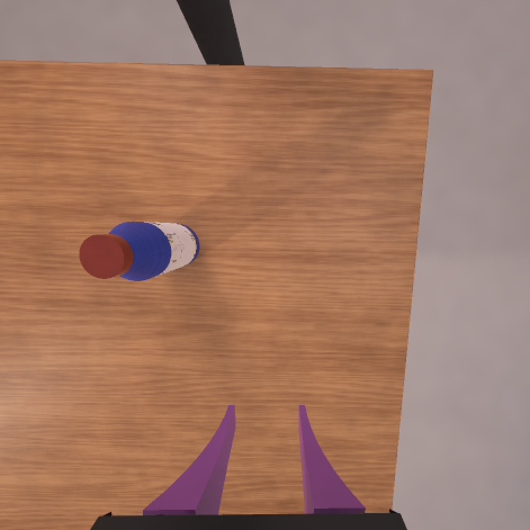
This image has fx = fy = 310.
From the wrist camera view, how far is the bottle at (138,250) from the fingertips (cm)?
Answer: About 17.2 centimeters
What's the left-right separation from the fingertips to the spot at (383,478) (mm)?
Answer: Right by 144 millimeters
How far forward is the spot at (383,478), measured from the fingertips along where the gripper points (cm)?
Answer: About 26.3 centimeters
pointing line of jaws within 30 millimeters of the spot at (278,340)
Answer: Nope
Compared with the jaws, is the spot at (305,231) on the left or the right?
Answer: Right
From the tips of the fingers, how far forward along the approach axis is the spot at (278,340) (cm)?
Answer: About 26.2 centimeters
